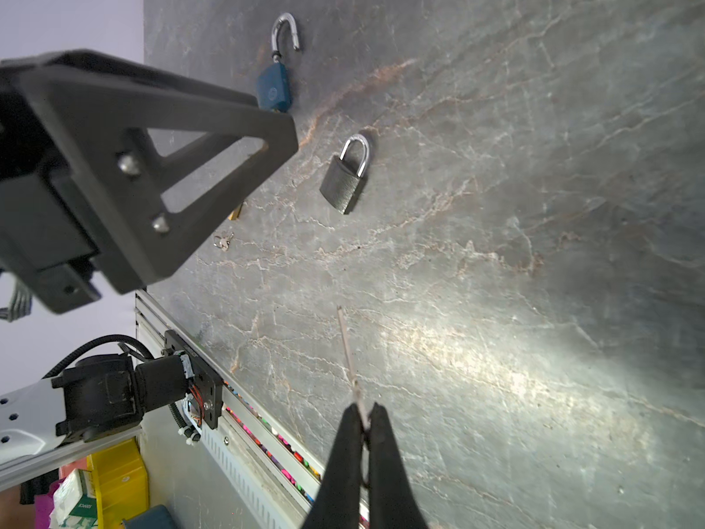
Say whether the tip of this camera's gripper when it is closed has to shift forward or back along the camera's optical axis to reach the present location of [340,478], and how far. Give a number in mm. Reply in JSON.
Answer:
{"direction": "back", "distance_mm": 29}

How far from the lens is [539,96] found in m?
0.136

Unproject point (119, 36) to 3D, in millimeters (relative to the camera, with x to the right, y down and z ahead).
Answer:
(-428, -392, 547)

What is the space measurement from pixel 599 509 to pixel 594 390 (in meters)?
0.051

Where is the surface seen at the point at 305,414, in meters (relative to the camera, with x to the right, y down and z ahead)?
(-0.043, 0.129, 0.280)

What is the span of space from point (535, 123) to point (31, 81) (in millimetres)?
184

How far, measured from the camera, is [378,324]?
8.42 inches

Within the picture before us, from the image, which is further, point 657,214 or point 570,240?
point 570,240

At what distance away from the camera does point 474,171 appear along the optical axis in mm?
160

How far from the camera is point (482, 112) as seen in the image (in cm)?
15.4

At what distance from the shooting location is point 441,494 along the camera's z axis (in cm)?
18.9

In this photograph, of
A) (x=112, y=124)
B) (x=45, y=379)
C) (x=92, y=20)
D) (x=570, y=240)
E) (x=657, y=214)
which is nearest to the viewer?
(x=112, y=124)

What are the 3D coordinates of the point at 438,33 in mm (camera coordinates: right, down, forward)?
(50, -126, 167)

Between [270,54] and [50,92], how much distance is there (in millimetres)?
247

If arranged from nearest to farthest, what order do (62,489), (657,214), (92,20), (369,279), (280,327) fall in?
(657,214)
(369,279)
(280,327)
(92,20)
(62,489)

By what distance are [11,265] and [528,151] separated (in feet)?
0.662

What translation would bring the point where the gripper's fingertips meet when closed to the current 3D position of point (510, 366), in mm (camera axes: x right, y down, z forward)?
(81, 3, 59)

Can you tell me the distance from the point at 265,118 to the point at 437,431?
19.1 cm

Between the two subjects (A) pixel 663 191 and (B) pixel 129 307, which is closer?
(A) pixel 663 191

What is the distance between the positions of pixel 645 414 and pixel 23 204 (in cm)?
22.9

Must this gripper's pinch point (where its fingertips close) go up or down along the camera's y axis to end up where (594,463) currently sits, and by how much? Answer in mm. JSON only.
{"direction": "down", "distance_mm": 37}

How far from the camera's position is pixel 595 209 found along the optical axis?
0.413ft

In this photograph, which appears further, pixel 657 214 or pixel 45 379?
pixel 45 379

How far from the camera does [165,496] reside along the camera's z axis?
602 millimetres

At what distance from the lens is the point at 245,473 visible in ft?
1.206

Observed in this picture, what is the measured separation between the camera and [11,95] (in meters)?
0.089

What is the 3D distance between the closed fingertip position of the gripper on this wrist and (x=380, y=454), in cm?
2.4
